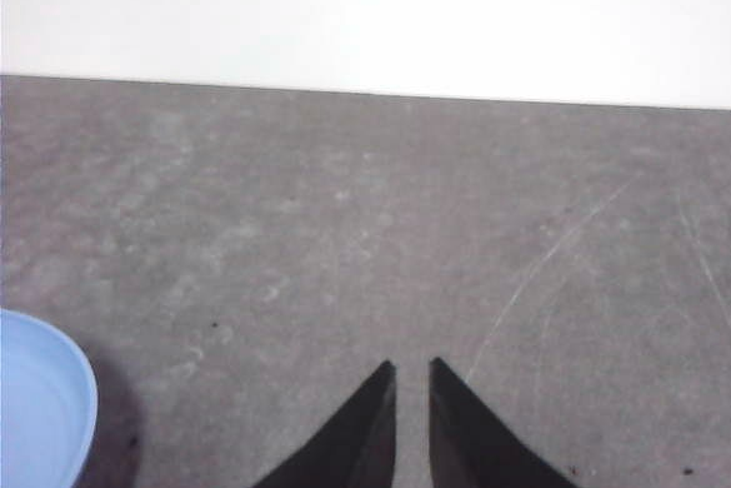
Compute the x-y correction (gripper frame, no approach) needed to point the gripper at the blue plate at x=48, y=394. left by 166 mm / down by 86 mm
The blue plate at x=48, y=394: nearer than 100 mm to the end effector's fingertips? no
